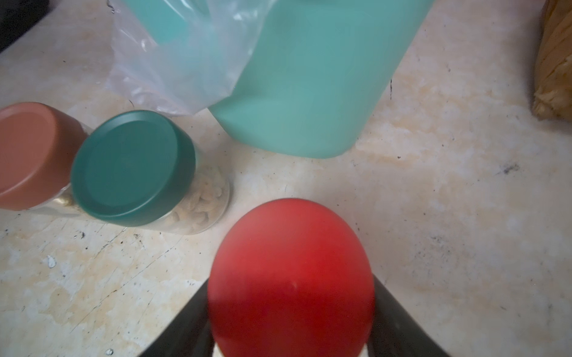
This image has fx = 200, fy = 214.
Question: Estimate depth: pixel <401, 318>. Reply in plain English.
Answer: It's about 6.8 centimeters away.

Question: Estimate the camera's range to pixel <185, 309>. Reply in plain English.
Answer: I'd estimate 7.3 centimeters.

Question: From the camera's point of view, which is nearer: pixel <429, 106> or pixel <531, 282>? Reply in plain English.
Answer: Pixel <531, 282>.

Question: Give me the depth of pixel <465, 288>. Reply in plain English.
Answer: That's 20.3 centimeters.

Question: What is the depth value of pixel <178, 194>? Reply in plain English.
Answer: That's 15.5 centimeters.

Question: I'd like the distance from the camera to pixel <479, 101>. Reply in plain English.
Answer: Estimated at 26.4 centimeters.

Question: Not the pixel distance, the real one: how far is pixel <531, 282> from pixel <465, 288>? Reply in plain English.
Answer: The distance is about 6.4 centimeters.

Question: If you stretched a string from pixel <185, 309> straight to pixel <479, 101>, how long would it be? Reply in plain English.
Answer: About 37.4 centimeters.

